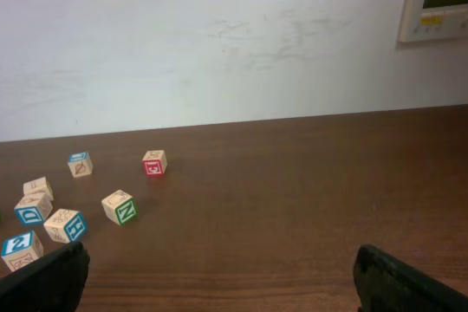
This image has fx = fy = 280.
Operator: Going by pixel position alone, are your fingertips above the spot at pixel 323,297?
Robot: Yes.
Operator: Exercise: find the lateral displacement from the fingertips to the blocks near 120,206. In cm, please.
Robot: 12.8 centimetres to the left.
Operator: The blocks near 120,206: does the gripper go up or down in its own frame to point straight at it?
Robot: Down.
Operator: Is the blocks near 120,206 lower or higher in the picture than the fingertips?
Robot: Higher.
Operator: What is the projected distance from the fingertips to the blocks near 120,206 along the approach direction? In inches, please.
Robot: 8.9 inches.
